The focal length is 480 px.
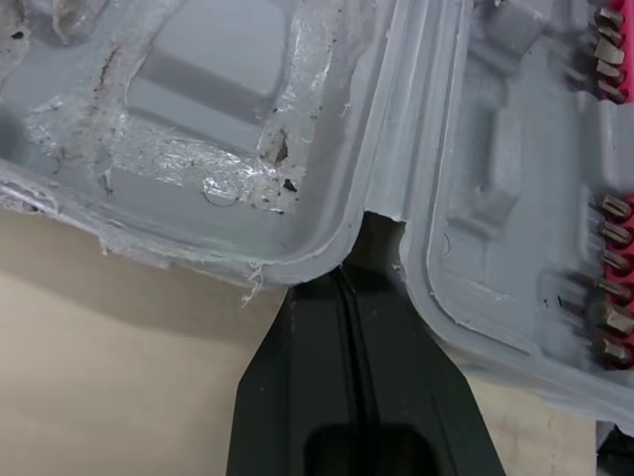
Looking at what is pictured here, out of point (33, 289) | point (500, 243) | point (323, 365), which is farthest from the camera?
point (500, 243)

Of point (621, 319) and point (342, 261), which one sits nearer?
point (342, 261)

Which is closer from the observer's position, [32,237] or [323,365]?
[323,365]

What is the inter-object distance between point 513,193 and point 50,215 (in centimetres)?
10.1

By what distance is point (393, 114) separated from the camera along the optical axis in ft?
0.319

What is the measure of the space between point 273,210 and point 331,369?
0.044 m

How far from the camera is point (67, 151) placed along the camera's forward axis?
8.6cm

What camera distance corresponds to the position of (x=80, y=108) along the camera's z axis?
0.089m

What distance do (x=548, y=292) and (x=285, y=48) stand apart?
0.286 ft

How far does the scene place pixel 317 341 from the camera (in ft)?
0.222

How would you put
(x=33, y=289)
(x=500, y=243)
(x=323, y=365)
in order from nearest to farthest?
(x=323, y=365), (x=33, y=289), (x=500, y=243)

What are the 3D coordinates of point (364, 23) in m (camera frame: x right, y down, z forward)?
(0.011, -0.051, 0.114)

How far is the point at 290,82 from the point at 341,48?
0.055 feet

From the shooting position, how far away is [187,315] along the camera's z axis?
93mm

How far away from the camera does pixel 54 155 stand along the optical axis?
0.085m

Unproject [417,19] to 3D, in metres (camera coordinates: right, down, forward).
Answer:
(0.023, -0.050, 0.110)

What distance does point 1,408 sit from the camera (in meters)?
0.078

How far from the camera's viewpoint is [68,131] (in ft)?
0.284

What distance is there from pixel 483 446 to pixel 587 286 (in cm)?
8.2

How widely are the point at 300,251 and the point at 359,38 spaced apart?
58mm

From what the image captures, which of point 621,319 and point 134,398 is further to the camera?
point 621,319

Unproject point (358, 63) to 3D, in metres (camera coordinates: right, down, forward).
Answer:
(0.009, -0.038, 0.105)

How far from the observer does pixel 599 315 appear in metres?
0.120
